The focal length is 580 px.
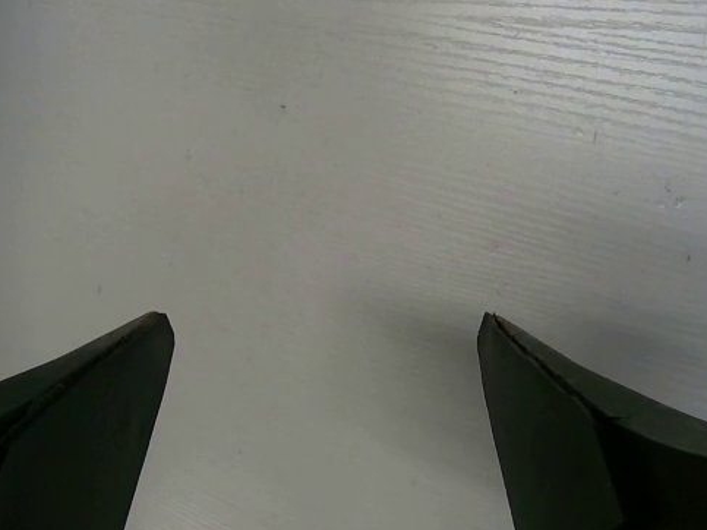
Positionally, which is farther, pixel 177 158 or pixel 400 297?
pixel 177 158

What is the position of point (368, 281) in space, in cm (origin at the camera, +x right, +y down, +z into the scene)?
(0.7, 0.8, 29.1)

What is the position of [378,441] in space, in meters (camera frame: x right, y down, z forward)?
(0.013, 0.094, 0.305)

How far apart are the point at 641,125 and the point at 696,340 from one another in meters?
0.09

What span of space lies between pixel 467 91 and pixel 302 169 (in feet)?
0.30

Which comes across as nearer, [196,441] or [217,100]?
[217,100]

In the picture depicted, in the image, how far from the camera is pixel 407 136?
0.883 ft

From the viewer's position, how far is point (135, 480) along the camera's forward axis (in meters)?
0.13

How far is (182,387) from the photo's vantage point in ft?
1.20

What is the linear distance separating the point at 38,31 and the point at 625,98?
354 mm

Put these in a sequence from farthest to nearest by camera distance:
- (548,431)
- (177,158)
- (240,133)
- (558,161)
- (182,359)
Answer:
1. (182,359)
2. (177,158)
3. (240,133)
4. (558,161)
5. (548,431)

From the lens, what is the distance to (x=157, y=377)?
0.460 feet

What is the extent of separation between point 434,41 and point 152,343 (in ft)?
0.62

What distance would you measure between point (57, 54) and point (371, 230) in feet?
0.80

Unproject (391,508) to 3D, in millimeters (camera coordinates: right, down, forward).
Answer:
(20, 132, 309)

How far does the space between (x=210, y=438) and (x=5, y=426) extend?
0.30 m

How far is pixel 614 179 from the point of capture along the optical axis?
0.23 metres

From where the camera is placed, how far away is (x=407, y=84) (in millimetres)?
264

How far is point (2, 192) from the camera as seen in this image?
0.41 m

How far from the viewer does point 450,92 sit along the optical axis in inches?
10.10

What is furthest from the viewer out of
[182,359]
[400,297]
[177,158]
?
[182,359]

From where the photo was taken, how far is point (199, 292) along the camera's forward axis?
13.54 inches

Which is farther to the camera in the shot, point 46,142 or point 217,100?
point 46,142
